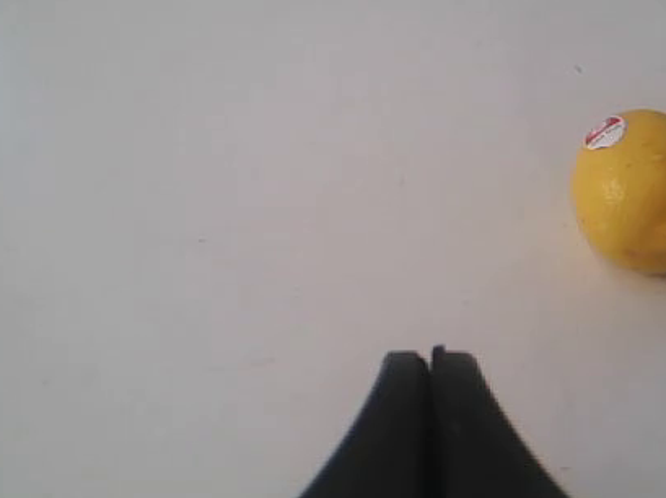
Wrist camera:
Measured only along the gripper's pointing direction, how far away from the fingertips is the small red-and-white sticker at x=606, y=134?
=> 17.5 cm
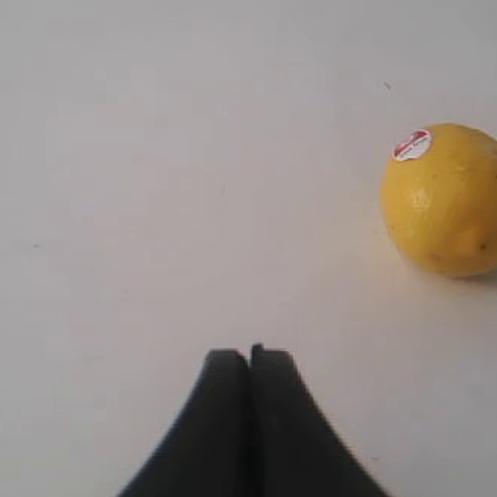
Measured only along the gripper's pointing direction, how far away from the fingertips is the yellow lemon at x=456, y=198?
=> 14.9 cm
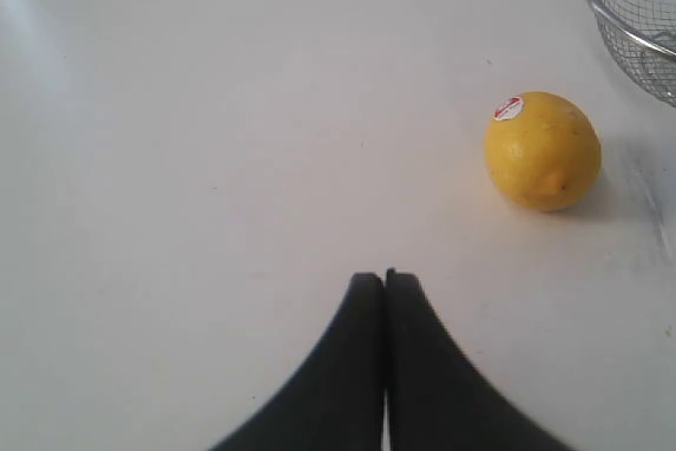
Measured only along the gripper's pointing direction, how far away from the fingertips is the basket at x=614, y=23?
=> 21.9 cm
